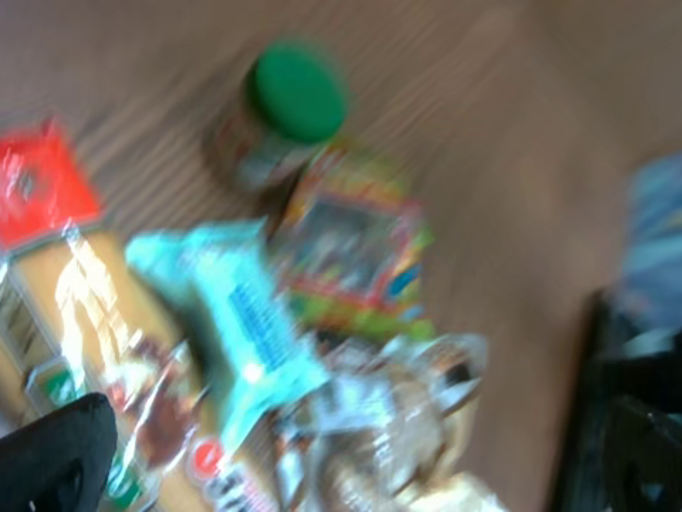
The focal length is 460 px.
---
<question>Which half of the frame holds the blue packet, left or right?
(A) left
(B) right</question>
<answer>(A) left</answer>
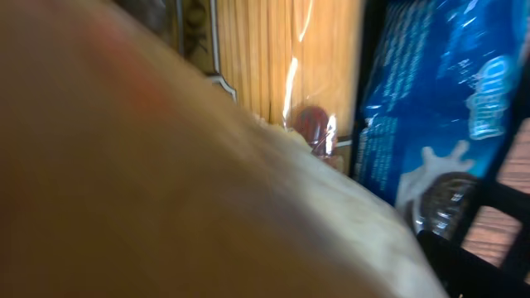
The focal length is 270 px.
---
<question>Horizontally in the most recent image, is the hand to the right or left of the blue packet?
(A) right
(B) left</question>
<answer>(B) left</answer>
